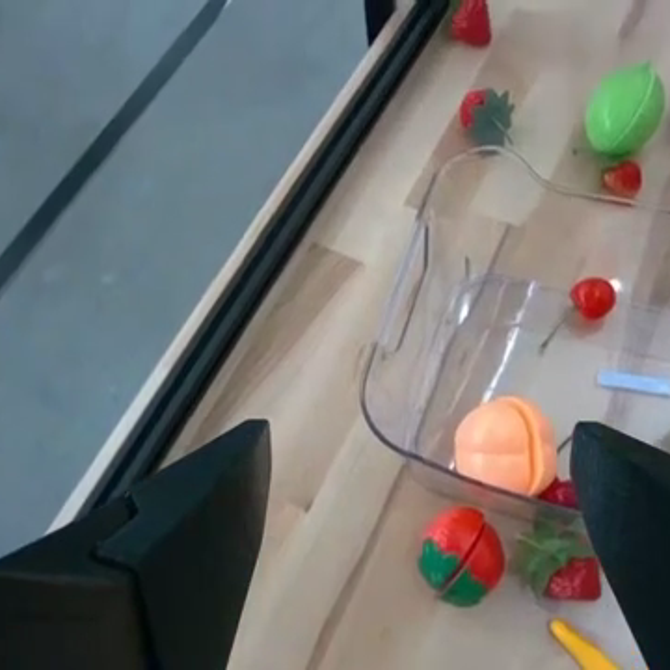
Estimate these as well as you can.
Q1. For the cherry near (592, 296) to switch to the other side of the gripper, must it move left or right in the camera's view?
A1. Left.

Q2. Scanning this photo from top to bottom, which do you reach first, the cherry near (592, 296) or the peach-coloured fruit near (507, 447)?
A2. The cherry.

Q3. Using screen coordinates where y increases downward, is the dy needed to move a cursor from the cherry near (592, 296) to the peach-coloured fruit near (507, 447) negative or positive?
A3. Positive.

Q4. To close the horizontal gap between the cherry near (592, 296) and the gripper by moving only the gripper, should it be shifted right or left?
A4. Right.

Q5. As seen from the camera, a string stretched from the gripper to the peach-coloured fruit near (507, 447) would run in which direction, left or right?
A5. Right.

